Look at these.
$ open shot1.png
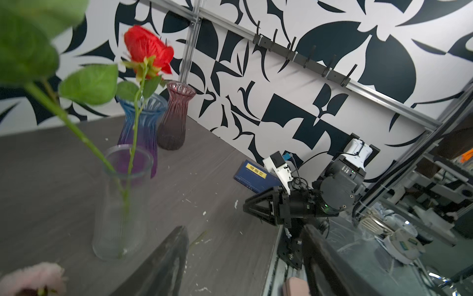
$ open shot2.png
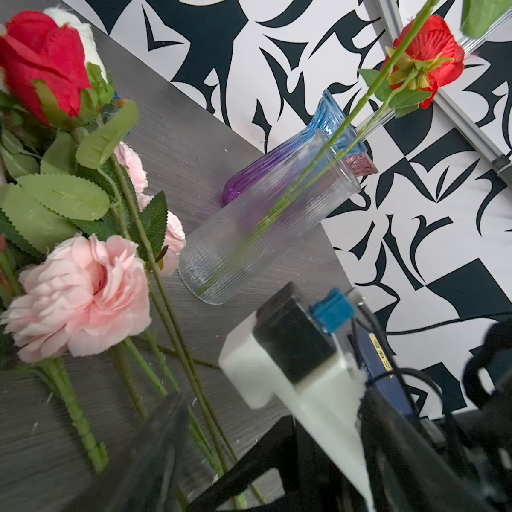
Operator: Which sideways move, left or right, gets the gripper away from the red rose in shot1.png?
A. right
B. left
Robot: A
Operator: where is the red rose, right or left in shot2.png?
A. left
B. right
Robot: A
